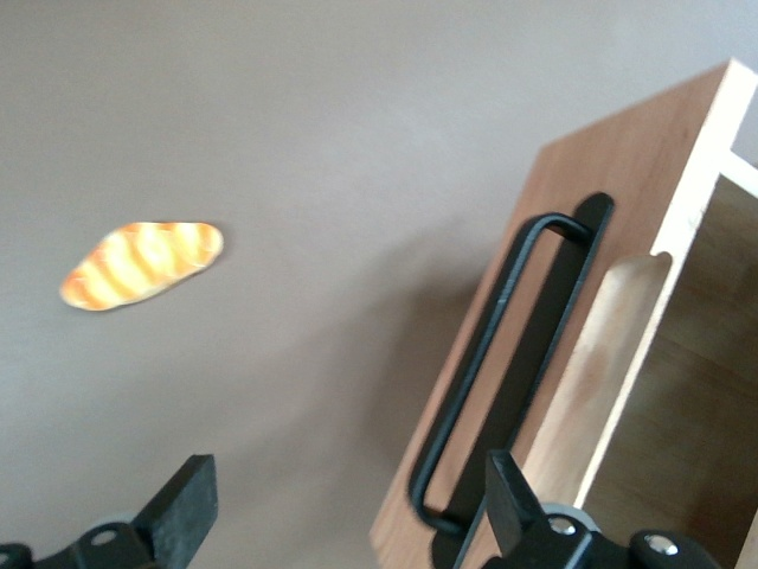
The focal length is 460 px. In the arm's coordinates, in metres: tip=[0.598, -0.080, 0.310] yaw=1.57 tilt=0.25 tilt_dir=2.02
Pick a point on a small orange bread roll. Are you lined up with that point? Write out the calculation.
Small orange bread roll: pixel (140, 260)
Spot straight below the gripper: (301, 327)
Error right in the image ≈ -0.135 m
Error up in the image ≈ 0.068 m
Image right, in the arm's axes = (cos(yaw), sin(yaw)) = (cos(1.57), sin(1.57)) = (0.001, 1.000)
Image up, in the arm's axes = (-sin(yaw), cos(yaw)) = (-1.000, 0.001)
Move = error right · image right + error up · image up = -0.135 · (0.001, 1.000) + 0.068 · (-1.000, 0.001) = (-0.068, -0.135) m
Target = tip + move = (0.598, -0.080) + (-0.068, -0.135) = (0.530, -0.215) m
Length of the move = √((-0.068)² + (-0.135)²) = 0.151 m
Lined up (within 0.02 m)? 0.151 ≥ 0.02, so no
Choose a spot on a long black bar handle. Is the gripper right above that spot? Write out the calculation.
Long black bar handle: pixel (559, 224)
Spot straight below the gripper: (301, 327)
Error right in the image ≈ 0.114 m
Error up in the image ≈ 0.080 m
Image right, in the arm's axes = (cos(yaw), sin(yaw)) = (cos(1.57), sin(1.57)) = (0.001, 1.000)
Image up, in the arm's axes = (-sin(yaw), cos(yaw)) = (-1.000, 0.001)
Move = error right · image right + error up · image up = 0.114 · (0.001, 1.000) + 0.080 · (-1.000, 0.001) = (-0.080, 0.114) m
Target = tip + move = (0.598, -0.080) + (-0.080, 0.114) = (0.518, 0.034) m
Length of the move = √((-0.080)² + 0.114²) = 0.139 m
Lined up (within 0.02 m)? 0.139 ≥ 0.02, so no
